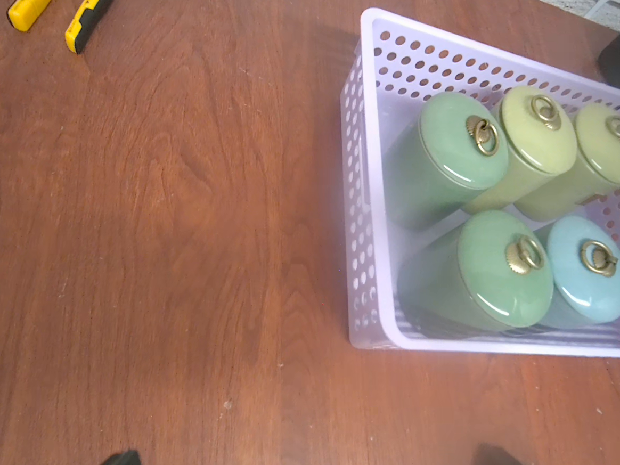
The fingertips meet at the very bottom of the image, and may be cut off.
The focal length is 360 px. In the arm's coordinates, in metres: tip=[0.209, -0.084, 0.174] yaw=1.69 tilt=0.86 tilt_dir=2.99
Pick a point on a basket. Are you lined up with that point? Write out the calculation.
Basket: pixel (415, 61)
Spot straight below the gripper: (237, 418)
Error right in the image ~ 0.141 m
Error up in the image ~ 0.293 m
Image right, in the arm's axes = (cos(yaw), sin(yaw)) = (cos(1.69), sin(1.69)) = (-0.119, 0.993)
Image up, in the arm's axes = (-sin(yaw), cos(yaw)) = (-0.993, -0.119)
Move = error right * image right + error up * image up = 0.141 * (-0.119, 0.993) + 0.293 * (-0.993, -0.119) = (-0.308, 0.105) m
Target = tip + move = (0.209, -0.084) + (-0.308, 0.105) = (-0.099, 0.021) m
Length of the move = sqrt((-0.308)**2 + 0.105**2) = 0.325 m
Lined up (within 0.02 m)? 0.325 >= 0.02, so no
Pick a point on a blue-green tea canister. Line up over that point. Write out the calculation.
Blue-green tea canister: pixel (586, 257)
Spot straight below the gripper: (237, 418)
Error right in the image ~ 0.232 m
Error up in the image ~ 0.102 m
Image right, in the arm's axes = (cos(yaw), sin(yaw)) = (cos(1.69), sin(1.69)) = (-0.119, 0.993)
Image up, in the arm's axes = (-sin(yaw), cos(yaw)) = (-0.993, -0.119)
Move = error right * image right + error up * image up = 0.232 * (-0.119, 0.993) + 0.102 * (-0.993, -0.119) = (-0.129, 0.218) m
Target = tip + move = (0.209, -0.084) + (-0.129, 0.218) = (0.080, 0.134) m
Length of the move = sqrt((-0.129)**2 + 0.218**2) = 0.253 m
Lined up before the move (within 0.02 m)? 0.253 >= 0.02, so no
